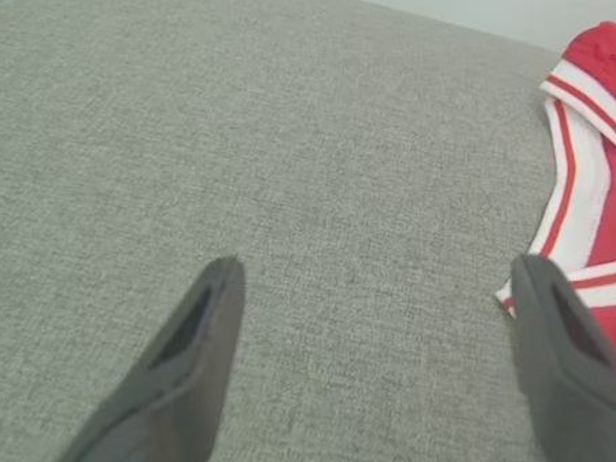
**Question:** Taking depth into account, what's the distance between the point at (183, 436) and the point at (305, 459)? Round it.
**Answer:** 0.09 meters

**Question:** From where this photo was taken, how far away is the point at (489, 163)? Round it.
**Answer:** 0.27 meters

**Question:** Which one is more in the foreground, the point at (305, 459) or the point at (139, 108)?
**Answer:** the point at (305, 459)

**Question:** Can you tell how far the point at (56, 350) is from the camera? Round it.
**Answer:** 0.18 meters

